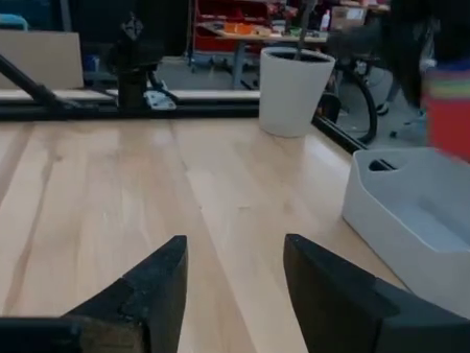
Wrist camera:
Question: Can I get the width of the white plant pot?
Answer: around 11cm

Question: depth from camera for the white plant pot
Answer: around 57cm

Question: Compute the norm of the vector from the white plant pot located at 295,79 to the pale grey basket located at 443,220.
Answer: around 30cm

